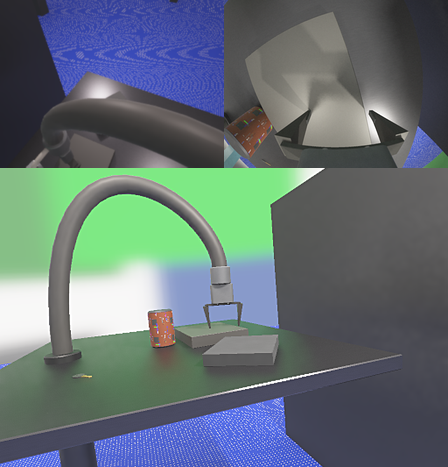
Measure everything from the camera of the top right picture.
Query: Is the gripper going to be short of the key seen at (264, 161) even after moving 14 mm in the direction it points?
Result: yes
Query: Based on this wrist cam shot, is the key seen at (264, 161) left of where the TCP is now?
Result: yes
